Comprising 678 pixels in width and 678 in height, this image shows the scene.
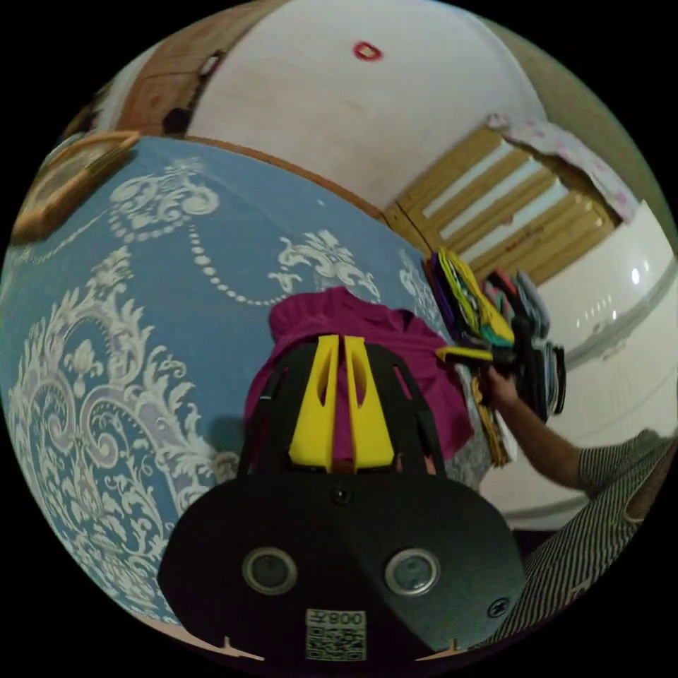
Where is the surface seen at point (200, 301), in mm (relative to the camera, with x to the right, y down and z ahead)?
(-242, -74, 285)

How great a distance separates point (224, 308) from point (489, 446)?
1077mm

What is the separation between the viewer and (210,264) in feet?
1.040

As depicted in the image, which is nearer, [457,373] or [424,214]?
[457,373]

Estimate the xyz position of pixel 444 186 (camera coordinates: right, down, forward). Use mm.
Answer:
(1449, -2231, 2017)

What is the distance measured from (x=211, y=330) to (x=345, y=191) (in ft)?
10.560

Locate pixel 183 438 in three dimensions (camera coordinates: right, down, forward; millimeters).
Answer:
(-211, 126, 197)

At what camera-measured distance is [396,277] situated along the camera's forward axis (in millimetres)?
753

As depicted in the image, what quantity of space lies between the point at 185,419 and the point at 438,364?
665 millimetres

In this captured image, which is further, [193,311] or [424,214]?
[424,214]

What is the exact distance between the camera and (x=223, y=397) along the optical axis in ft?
0.837

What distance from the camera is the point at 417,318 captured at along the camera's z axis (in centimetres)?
61.6

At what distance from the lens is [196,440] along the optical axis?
0.208 m

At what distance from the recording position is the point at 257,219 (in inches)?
17.06

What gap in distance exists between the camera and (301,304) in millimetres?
385

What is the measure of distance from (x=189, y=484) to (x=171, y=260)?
374mm

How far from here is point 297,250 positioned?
1.557 ft

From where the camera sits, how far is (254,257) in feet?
1.270

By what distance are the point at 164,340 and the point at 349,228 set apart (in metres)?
0.717

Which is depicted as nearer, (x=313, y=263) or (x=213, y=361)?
(x=213, y=361)

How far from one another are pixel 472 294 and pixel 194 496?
1.119 metres

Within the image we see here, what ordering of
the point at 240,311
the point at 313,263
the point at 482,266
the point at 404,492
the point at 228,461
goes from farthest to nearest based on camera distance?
1. the point at 482,266
2. the point at 313,263
3. the point at 240,311
4. the point at 228,461
5. the point at 404,492

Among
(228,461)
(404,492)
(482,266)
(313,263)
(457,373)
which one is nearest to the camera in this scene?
(404,492)
